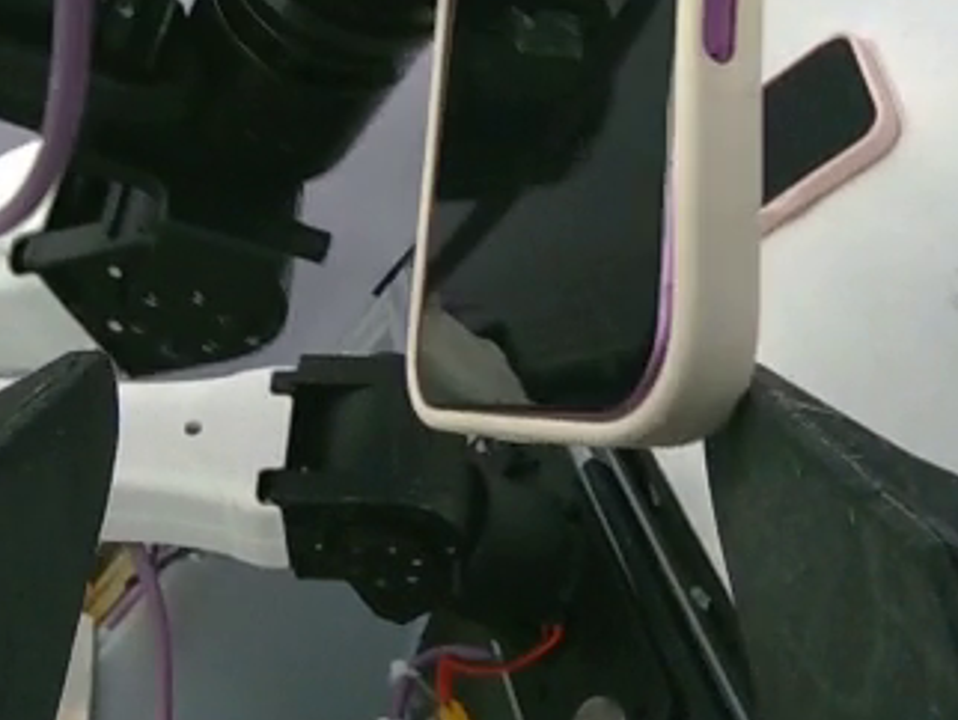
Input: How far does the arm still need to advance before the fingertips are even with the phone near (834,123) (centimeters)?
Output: Approximately 28.3 cm.
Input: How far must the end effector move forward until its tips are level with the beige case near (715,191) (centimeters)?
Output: Approximately 0.8 cm.
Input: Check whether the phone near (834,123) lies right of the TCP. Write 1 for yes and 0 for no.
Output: 1
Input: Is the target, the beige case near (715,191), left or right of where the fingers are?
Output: Right.
